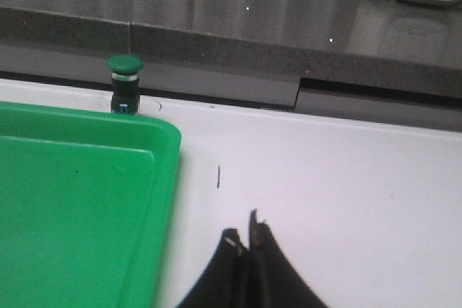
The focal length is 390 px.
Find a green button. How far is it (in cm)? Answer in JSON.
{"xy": [124, 65], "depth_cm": 42.1}
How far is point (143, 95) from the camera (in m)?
0.542
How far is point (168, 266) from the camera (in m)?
0.297
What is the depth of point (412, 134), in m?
0.553
